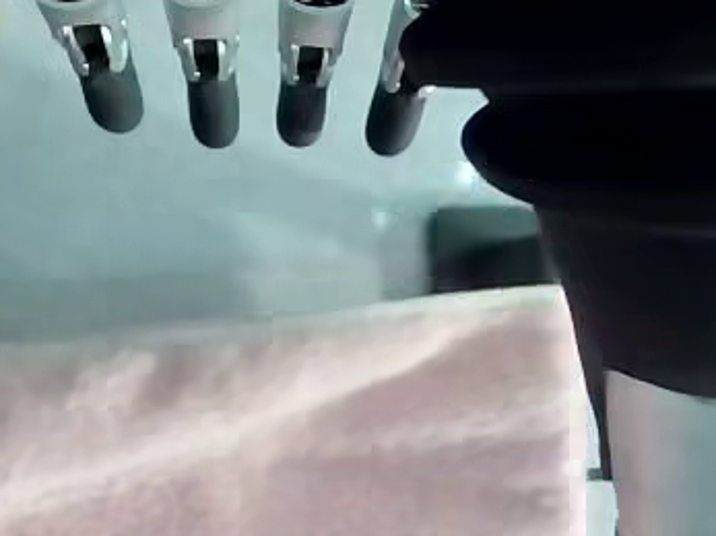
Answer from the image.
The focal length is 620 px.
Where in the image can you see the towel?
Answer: x=95, y=534
